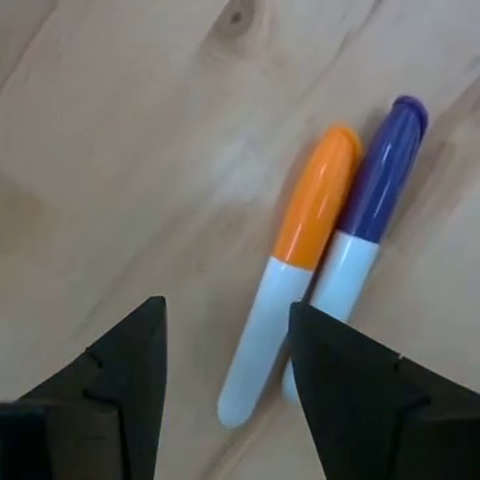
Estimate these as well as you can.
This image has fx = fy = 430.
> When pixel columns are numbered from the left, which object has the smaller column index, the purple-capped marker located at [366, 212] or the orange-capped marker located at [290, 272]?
the orange-capped marker
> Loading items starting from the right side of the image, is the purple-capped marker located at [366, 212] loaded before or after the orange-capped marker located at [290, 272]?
before
